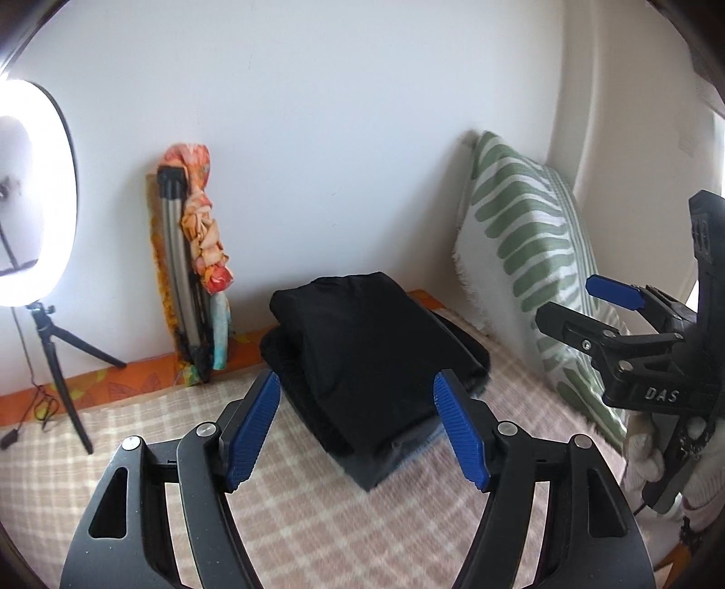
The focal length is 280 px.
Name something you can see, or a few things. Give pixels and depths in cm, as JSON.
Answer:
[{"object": "checked blanket", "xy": [317, 521], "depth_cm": 22.7}]

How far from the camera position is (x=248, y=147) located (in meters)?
0.290

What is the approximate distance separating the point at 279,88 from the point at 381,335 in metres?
0.349

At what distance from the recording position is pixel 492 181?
1.619 ft

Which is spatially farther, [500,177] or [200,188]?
[500,177]

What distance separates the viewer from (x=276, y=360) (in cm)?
33.9

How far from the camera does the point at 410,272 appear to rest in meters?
0.621

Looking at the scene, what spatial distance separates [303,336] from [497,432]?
274 mm

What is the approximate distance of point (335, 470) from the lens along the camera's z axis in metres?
0.285

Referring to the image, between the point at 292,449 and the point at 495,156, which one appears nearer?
the point at 292,449

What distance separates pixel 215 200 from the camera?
0.304m

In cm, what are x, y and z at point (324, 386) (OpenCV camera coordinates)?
(-3.8, 9.5, 30.3)

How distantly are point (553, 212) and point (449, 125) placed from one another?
34.7 centimetres

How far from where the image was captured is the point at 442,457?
0.312 m

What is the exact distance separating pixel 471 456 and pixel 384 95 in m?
0.451

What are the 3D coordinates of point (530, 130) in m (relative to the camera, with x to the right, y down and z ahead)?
(0.502, -0.498, 0.599)

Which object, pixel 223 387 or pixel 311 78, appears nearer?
pixel 311 78

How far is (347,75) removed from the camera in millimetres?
296
